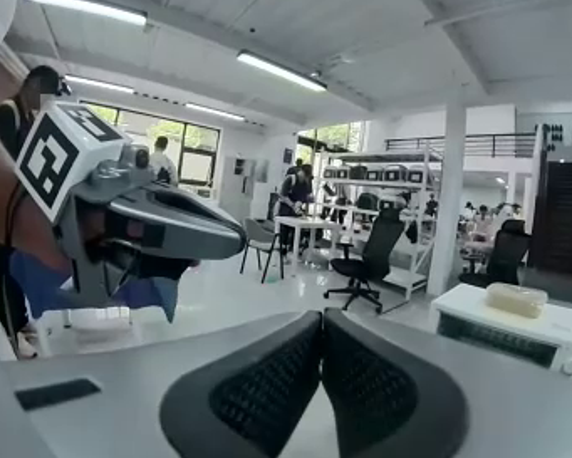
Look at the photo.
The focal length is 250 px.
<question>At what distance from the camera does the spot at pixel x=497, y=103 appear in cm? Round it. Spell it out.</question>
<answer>two hundred twenty-seven centimetres</answer>
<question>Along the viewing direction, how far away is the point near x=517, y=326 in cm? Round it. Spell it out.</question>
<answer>forty-six centimetres</answer>
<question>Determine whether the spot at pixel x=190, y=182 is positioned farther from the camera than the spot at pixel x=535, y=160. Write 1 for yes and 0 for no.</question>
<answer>1</answer>
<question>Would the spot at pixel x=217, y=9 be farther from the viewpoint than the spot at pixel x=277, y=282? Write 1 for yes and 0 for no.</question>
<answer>0</answer>
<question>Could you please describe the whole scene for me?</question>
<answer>This is a bright, white-walled workspace with long ceiling lights, shelving, tables and several chairs, and people are visible in the background. In the foreground are the dark jaws of a gripper, and another gripper-like device with black-and-white square markers is on the left.</answer>
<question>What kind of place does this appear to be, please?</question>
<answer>An indoor workshop or office</answer>
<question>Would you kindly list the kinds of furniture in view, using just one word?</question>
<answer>Chairs</answer>
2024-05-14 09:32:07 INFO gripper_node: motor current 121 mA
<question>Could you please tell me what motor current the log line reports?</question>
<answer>121 mA</answer>
